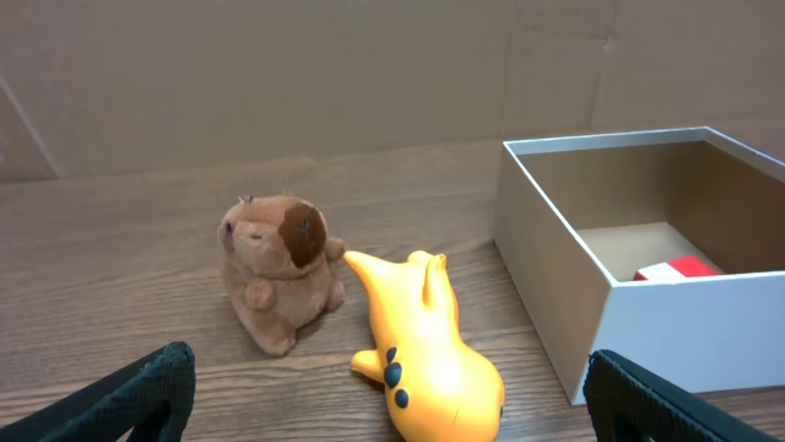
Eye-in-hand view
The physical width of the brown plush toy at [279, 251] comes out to 0.09 m.
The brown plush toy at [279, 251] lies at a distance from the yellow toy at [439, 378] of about 0.13 m.
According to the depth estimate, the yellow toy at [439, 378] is 0.20 m from the camera.
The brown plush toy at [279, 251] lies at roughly 0.26 m from the camera.
